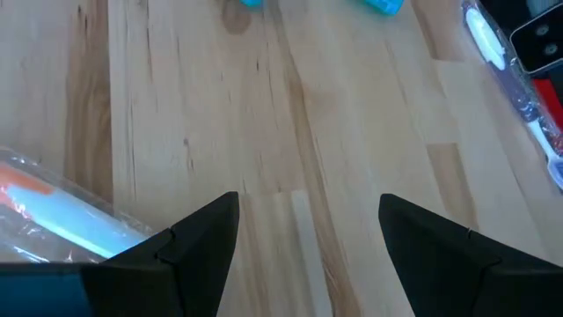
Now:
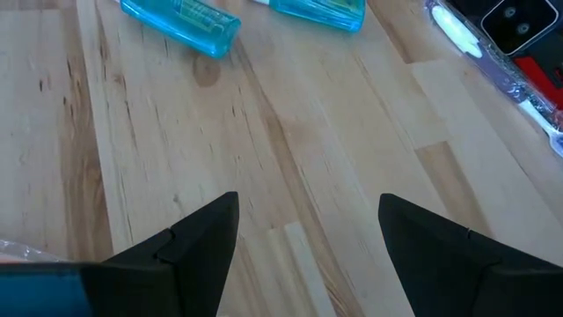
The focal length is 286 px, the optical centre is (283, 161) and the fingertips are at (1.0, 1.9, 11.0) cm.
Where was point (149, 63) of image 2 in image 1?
out of view
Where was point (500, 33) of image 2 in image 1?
[526, 50]
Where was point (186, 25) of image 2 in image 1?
out of view
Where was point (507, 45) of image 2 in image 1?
[530, 63]
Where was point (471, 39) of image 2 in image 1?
[498, 49]
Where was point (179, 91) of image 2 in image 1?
[204, 30]
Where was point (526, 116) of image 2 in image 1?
[532, 136]
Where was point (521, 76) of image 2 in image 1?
[537, 96]
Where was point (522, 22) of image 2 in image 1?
[551, 43]
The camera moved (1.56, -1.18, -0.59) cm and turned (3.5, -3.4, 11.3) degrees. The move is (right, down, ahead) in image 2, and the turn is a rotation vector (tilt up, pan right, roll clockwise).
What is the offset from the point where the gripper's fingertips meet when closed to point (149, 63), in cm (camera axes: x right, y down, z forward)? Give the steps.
Same point in image 1: out of view, so can't triangulate
Estimated depth ≈ 17.0 cm
Right of the camera = (x − centre x) × depth / focal length = (149 − 283) × 17.0 / 286 = -8.0 cm
Down from the camera = (y − centre y) × depth / focal length = (63 − 161) × 17.0 / 286 = -5.8 cm
Offset = (right, down, depth) − fingertips = (-8.0, -5.8, 17.0) − (1.0, 1.9, 11.0) = (-9.0, -7.7, 6.0) cm
If I closed now, would that point be between the fingertips? no
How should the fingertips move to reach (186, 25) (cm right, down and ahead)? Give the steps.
Same point in image 1: out of view, so can't triangulate
Estimated depth ≈ 17.1 cm
Right of the camera = (x − centre x) × depth / focal length = (186 − 283) × 17.1 / 286 = -5.8 cm
Down from the camera = (y − centre y) × depth / focal length = (25 − 161) × 17.1 / 286 = -8.1 cm
Offset = (right, down, depth) − fingertips = (-5.8, -8.1, 17.1) − (1.0, 1.9, 11.0) = (-6.8, -10.0, 6.1) cm
If I closed now, would that point be between the fingertips? no
